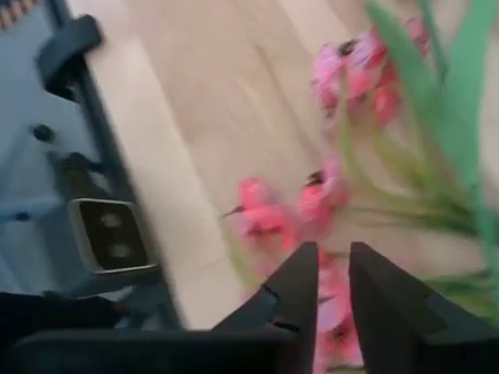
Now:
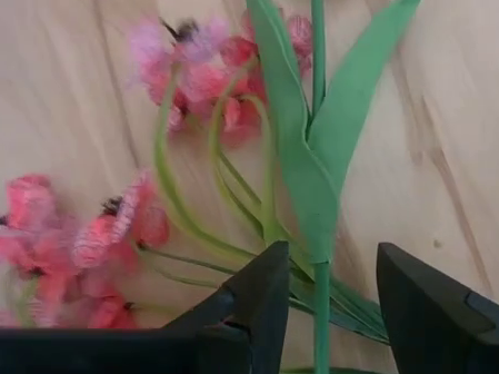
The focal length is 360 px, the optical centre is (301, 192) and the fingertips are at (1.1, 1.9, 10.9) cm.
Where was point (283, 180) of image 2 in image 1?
[432, 132]
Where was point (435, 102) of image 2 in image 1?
out of view
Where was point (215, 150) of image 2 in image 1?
[371, 128]
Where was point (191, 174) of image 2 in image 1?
[359, 150]
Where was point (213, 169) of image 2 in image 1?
[375, 142]
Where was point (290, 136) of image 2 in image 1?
[429, 100]
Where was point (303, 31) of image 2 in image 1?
[418, 28]
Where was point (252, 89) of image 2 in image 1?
[389, 78]
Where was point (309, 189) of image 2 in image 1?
[454, 134]
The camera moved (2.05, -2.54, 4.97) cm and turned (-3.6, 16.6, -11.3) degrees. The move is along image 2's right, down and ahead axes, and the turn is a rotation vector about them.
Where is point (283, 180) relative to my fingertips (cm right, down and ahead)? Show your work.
Match in image 1: (432, 132)
Lens distortion: small
Without the rotation = (432, 132) rotated by (3.6, -16.6, 11.3) degrees = (334, 129)
Disparity in x = 334 − 283 = 51 px
Pixels from centre = 334 − 301 = 33 px
Depth = (focal length × move right − pixels from centre × move ahead) ÷ disparity = (360 × 2.05 − 33 × 4.97) ÷ 51 = (738 − 164.01) ÷ 51 = 573.99 ÷ 51 = 11.3 cm
Right of the camera = (x − centre x) × depth ÷ focal length = (283 − 301) × 11.3 ÷ 360 = -0.6 cm
Down from the camera = (y − centre y) × depth ÷ focal length = (180 − 192) × 11.3 ÷ 360 = -0.4 cm
Offset = (right, down, depth) − fingertips = (-0.6, -0.4, 11.3) − (1.1, 1.9, 10.9) = (-1.7, -2.3, 0.4) cm
Between the fingers? no
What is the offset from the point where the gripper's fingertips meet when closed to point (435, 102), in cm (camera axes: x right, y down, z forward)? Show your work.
Match in image 1: out of view, so can't triangulate
Depth ≈ 14.7 cm
Right of the camera = (x − centre x) × depth ÷ focal length = (435 − 301) × 14.7 ÷ 360 = 5.5 cm
Down from the camera = (y − centre y) × depth ÷ focal length = (102 − 192) × 14.7 ÷ 360 = -3.7 cm
Offset = (right, down, depth) − fingertips = (5.5, -3.7, 14.7) − (1.1, 1.9, 10.9) = (4.4, -5.6, 3.8) cm
Between the fingers? no
